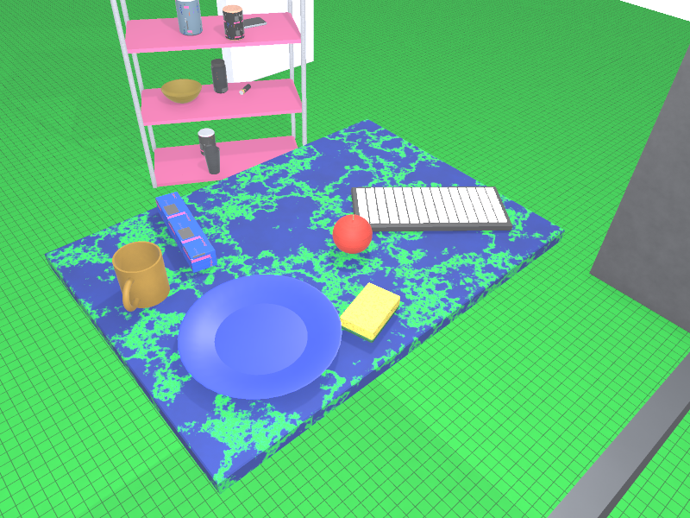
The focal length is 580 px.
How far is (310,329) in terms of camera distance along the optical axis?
0.902 meters

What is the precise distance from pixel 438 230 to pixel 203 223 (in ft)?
1.466

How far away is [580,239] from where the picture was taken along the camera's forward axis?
7.683 feet

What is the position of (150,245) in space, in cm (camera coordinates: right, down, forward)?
(-31.4, -2.2, 93.2)

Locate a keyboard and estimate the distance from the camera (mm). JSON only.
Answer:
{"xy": [431, 208], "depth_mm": 1127}

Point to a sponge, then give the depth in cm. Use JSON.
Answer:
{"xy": [370, 312], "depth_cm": 90.3}

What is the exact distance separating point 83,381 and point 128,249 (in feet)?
3.326

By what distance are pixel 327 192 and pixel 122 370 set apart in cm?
101.1

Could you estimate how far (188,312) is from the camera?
899 mm

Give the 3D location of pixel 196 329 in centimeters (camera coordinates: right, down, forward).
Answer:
(-22.8, 10.8, 88.4)

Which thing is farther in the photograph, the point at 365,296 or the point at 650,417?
the point at 365,296

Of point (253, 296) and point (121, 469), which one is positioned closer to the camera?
point (253, 296)

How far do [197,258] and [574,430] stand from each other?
4.155ft

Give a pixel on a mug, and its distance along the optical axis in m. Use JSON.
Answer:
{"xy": [142, 282], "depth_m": 0.895}

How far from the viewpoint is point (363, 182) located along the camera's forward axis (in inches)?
47.80

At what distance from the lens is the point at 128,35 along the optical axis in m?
2.199

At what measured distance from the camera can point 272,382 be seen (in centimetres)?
81.8

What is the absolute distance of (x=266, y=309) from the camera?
93.2 cm

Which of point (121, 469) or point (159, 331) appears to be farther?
point (121, 469)

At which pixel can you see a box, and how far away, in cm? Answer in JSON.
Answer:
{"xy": [186, 232], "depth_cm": 101.9}

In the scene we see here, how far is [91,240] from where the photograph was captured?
104.8 cm
